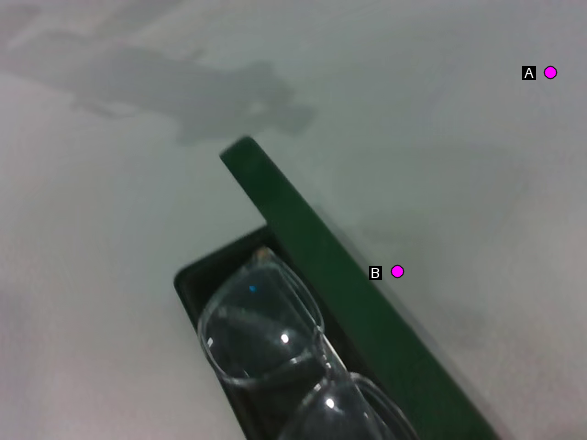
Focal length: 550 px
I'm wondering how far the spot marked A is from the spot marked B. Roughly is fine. 6in
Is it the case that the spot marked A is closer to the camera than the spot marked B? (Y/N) N
